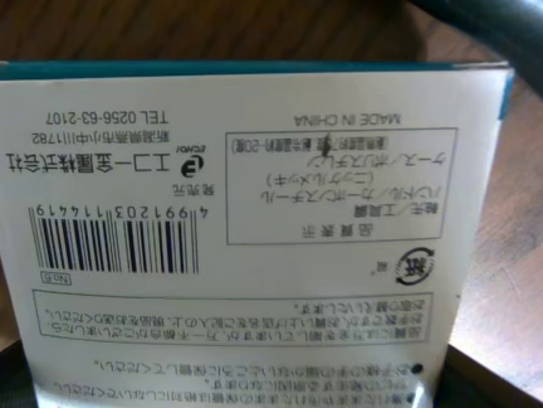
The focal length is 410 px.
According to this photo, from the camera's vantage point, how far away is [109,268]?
0.06 metres

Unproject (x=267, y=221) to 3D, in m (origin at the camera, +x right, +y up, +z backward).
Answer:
(-0.001, -0.002, -0.060)

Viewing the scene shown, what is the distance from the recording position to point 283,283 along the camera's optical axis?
0.06 m

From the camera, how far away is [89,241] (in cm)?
6.0

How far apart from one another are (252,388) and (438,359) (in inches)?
1.26

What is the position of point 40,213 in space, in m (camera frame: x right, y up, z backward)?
(-0.035, -0.001, -0.058)

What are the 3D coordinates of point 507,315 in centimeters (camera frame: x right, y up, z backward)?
(5.4, -2.6, -10.1)

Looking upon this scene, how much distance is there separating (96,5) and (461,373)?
8.7cm

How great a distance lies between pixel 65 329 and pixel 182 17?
0.06 metres

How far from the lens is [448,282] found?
2.62 inches

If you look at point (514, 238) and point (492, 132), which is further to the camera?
point (514, 238)

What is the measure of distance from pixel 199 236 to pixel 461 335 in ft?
0.24

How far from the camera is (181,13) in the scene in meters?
0.07

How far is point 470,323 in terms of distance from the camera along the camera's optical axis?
100mm

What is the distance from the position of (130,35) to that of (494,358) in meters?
0.11

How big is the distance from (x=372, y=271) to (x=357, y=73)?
0.096 ft

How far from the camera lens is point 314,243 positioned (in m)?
0.06

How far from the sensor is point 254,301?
64 mm

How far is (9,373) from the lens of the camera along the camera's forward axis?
63mm

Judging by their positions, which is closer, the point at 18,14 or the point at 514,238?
the point at 18,14

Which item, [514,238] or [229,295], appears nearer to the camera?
[229,295]
